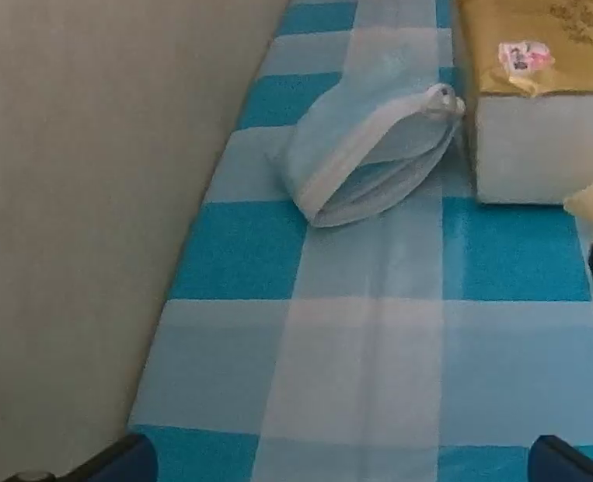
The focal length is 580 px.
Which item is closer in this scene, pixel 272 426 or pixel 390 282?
pixel 272 426

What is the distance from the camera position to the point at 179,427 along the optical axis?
18.8 cm

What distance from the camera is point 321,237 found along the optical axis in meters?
0.239

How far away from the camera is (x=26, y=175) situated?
0.152 m

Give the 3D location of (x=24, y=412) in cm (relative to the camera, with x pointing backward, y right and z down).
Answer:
(-14.6, -7.8, 4.6)

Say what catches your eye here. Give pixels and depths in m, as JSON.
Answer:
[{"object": "bench", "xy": [372, 340], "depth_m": 0.199}]

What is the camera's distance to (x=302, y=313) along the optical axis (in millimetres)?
213

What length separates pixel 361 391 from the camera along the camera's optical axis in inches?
7.28

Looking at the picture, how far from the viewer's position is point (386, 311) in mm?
206

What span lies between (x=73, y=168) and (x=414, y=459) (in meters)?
0.140

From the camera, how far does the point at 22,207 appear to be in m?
0.151

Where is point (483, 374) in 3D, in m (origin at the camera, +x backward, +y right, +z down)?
(-0.180, 0.061, 0.043)

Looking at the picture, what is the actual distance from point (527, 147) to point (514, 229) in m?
0.036

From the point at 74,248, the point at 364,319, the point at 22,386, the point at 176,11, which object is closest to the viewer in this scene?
the point at 22,386

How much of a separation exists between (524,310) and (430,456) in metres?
0.066

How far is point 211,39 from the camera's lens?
0.287 metres

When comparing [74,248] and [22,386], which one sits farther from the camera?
[74,248]

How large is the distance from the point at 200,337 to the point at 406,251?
0.086 meters
